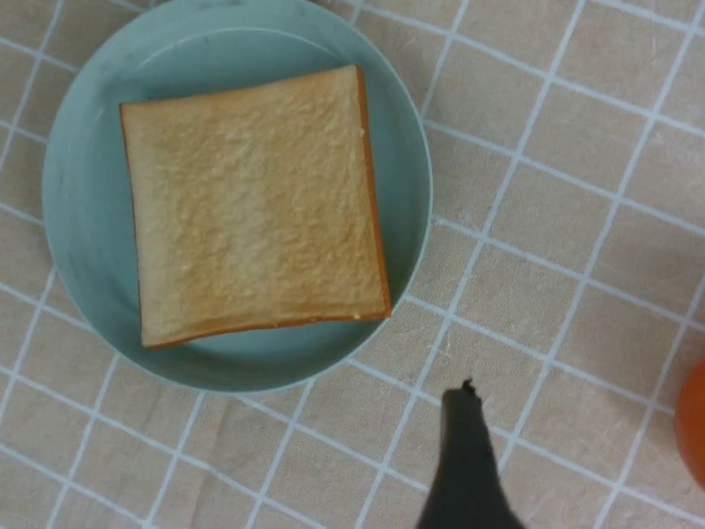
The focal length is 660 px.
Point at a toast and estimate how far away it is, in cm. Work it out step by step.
Pixel: (260, 247)
Opposite edges: (134, 221), (374, 191)
Span in pixels = sqrt((374 - 134)**2 + (221 - 191)**2) = 242 px
Actual span ~ 10.8 cm
Distance = focal length * actual span / span in pixels = 660 * 10.8 / 242 = 29.5 cm
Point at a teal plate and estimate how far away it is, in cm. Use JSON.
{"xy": [201, 46], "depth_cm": 33.5}
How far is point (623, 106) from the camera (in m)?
0.311
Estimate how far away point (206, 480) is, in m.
0.332
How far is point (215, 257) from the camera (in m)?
0.293
